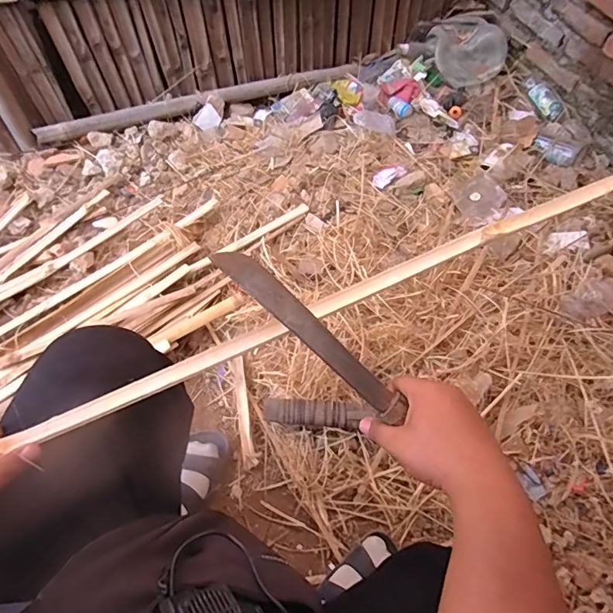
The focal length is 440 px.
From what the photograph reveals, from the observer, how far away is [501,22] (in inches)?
54.58

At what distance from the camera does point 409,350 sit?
2.810 feet

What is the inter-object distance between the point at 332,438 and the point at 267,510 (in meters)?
0.166

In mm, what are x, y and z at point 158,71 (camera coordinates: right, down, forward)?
(-398, -631, 1184)

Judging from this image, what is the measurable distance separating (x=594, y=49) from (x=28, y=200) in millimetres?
1489

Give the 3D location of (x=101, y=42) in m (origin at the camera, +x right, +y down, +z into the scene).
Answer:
(-0.506, -0.651, 1.085)

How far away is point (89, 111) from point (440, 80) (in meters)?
1.009

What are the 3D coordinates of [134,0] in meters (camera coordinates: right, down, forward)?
(-0.413, -0.735, 1.058)

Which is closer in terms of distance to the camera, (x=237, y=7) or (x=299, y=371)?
(x=299, y=371)

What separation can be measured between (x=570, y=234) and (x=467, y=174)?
290mm

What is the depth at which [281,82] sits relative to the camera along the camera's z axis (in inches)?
52.57

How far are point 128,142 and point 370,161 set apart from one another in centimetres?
65.2

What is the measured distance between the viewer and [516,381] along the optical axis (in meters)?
0.829

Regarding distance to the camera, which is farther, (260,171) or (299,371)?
(260,171)

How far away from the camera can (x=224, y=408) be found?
87.0cm

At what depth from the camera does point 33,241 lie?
103.2cm

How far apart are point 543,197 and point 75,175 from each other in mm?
1193

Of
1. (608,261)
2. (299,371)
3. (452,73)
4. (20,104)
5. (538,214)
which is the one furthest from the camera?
(452,73)

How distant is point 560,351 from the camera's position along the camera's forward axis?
2.742 feet

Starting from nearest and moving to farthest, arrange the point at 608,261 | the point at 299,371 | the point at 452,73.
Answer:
the point at 299,371
the point at 608,261
the point at 452,73

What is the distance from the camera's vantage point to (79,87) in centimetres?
113.2

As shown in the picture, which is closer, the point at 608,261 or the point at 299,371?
the point at 299,371

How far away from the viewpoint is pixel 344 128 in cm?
125.6
